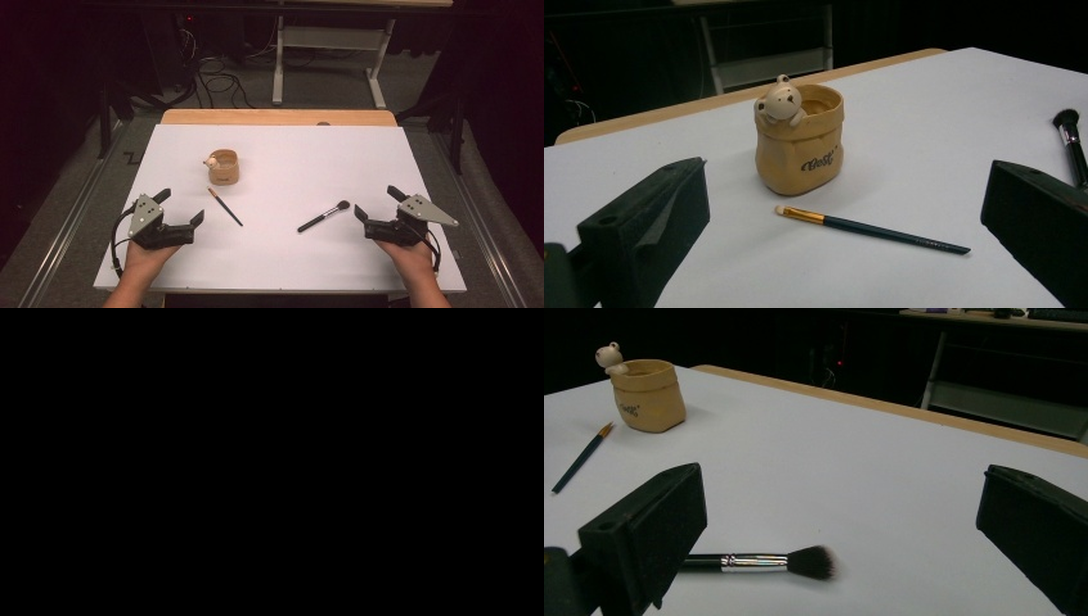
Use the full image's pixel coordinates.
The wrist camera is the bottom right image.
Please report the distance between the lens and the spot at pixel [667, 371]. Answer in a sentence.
The spot at pixel [667, 371] lies at roughly 34.4cm from the camera.
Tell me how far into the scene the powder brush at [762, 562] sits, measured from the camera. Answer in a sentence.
The distance between the lens and the powder brush at [762, 562] is 19.1cm.
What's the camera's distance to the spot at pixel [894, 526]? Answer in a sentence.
From the look of it, the spot at pixel [894, 526] is 23.4cm from the camera.
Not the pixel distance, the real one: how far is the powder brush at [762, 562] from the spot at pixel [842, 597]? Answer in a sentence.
The Euclidean distance from the powder brush at [762, 562] to the spot at pixel [842, 597] measures 5.8cm.
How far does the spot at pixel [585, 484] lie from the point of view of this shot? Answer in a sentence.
From the look of it, the spot at pixel [585, 484] is 27.4cm from the camera.
